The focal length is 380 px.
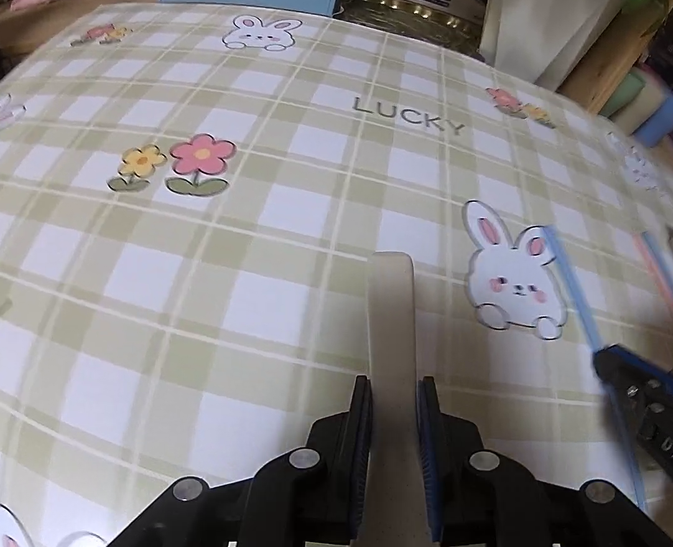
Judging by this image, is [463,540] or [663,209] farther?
[663,209]

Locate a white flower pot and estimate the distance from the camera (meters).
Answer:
[545, 30], 0.331 meters

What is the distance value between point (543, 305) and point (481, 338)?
5.5cm

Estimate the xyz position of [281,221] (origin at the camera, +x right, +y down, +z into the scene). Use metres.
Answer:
(-0.030, -0.028, 0.205)

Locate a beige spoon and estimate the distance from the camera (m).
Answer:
(390, 310), 0.128 m

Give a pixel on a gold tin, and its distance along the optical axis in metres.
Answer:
(408, 12), 0.509 metres

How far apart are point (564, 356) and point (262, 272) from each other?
17.4cm

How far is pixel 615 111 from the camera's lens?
0.405 metres

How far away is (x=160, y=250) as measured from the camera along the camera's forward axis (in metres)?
0.183

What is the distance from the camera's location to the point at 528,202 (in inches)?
10.04

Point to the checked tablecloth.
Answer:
(209,279)

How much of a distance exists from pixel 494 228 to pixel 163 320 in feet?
0.657

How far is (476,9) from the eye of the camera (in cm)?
52.4

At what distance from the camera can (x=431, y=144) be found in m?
0.267

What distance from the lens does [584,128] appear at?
35.7 centimetres

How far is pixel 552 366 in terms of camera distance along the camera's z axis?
184 mm

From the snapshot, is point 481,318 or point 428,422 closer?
point 428,422

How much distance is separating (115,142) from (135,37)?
18.7 cm

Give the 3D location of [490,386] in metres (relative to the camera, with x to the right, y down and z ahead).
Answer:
(0.075, 0.056, 0.173)

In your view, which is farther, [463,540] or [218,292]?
[218,292]

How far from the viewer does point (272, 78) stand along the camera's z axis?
0.281 m
